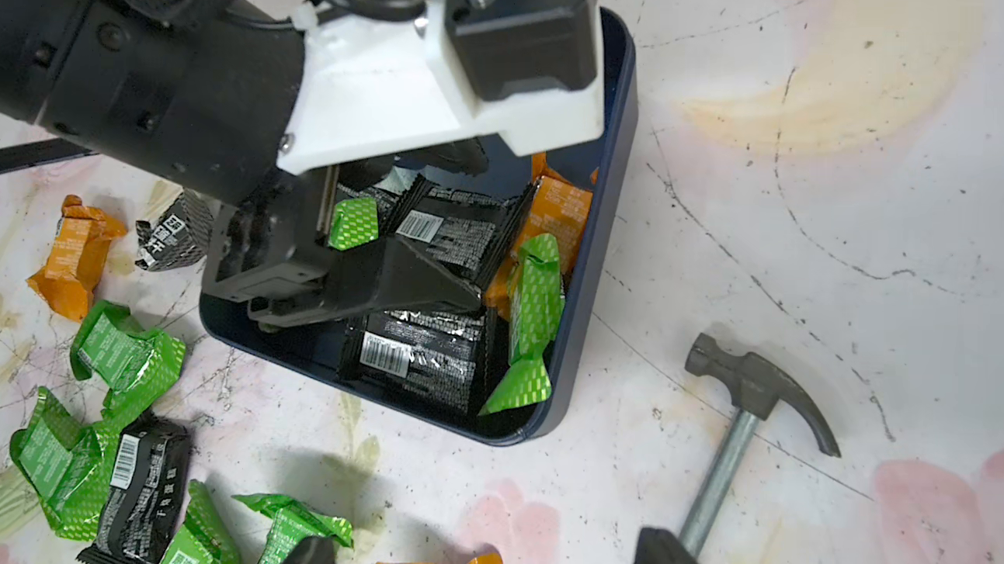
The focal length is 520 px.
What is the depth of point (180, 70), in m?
0.140
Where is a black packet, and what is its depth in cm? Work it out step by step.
Location: (141, 511)
Edges: (110, 487), (178, 512)
Size in pixels = √((178 − 110)² + (512 − 487)²) = 72 px
Physical size ≈ 4.1 cm
Distance = focal length × physical size ÷ size in pixels = 520 × 4.1 ÷ 72 = 29.6 cm
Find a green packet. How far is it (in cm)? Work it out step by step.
Location: (524, 388)
Edges: (514, 407), (554, 237)
Size in pixels = √((554 − 514)² + (407 − 237)²) = 175 px
Physical size ≈ 7.0 cm
Distance = focal length × physical size ÷ size in pixels = 520 × 7.0 ÷ 175 = 20.8 cm
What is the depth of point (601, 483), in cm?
24.4
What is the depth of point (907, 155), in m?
0.236
